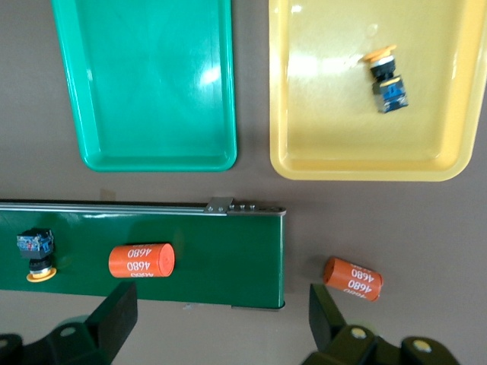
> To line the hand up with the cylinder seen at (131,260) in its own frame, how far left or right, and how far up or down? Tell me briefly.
Move the gripper 0.152 m left and 0.081 m down.
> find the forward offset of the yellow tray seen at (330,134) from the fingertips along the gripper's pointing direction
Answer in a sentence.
The yellow tray seen at (330,134) lies ahead of the gripper tips, along the gripper axis, by 0.274 m.
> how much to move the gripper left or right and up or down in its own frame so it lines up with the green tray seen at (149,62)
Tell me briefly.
Go 0.128 m left and 0.206 m up.
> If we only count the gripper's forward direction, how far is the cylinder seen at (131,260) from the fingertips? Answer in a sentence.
Only counting the approach direction, the cylinder seen at (131,260) is forward of the fingertip plane by 0.255 m.
